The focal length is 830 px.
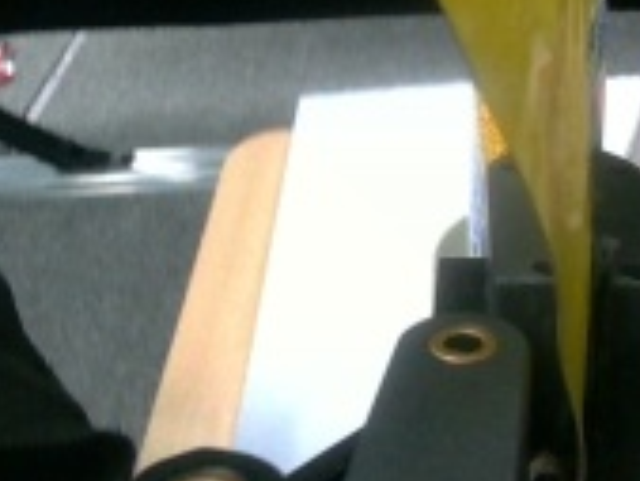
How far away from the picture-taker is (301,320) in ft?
1.106

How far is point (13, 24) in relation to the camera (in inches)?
54.56

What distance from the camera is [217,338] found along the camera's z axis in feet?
1.175

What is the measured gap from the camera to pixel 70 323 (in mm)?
1228

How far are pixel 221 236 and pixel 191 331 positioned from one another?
5.5 cm

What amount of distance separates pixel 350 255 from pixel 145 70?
1.356 m

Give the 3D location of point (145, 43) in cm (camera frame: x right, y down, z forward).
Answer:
(-33.3, -39.0, 168.2)

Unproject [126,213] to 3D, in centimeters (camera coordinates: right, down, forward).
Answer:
(-28.9, -4.4, 134.8)

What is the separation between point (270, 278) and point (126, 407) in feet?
2.693

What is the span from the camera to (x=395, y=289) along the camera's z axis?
0.335 m

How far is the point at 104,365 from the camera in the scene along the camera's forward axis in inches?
46.14

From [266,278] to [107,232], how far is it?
1014 mm

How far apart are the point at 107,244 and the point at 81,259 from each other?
0.137 feet

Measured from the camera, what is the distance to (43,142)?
142.5 centimetres

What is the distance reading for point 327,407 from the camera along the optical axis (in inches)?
12.15

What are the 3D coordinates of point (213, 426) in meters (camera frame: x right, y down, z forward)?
(-0.037, 0.068, 0.325)

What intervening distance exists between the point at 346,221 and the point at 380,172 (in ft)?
0.105

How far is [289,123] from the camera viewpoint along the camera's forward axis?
4.683ft
